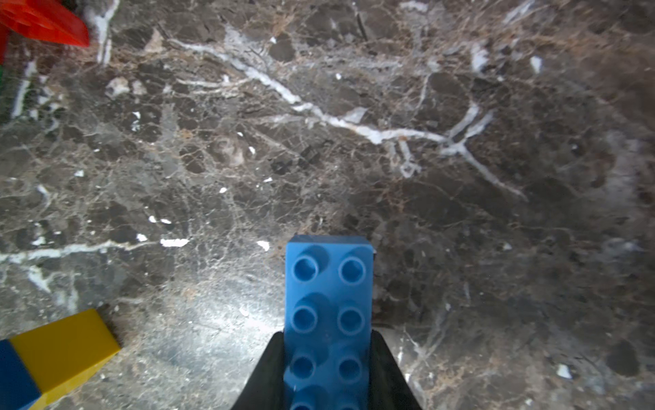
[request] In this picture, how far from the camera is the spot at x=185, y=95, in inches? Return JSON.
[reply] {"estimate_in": 6}
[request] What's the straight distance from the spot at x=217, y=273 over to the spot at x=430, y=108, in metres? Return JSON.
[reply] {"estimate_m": 0.16}
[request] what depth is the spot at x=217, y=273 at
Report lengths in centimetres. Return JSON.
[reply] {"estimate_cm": 14}
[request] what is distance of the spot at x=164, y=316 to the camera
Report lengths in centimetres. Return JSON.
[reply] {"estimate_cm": 14}
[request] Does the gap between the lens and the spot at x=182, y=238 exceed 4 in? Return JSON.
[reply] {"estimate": true}
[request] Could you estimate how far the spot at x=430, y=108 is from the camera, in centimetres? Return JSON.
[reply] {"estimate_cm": 13}
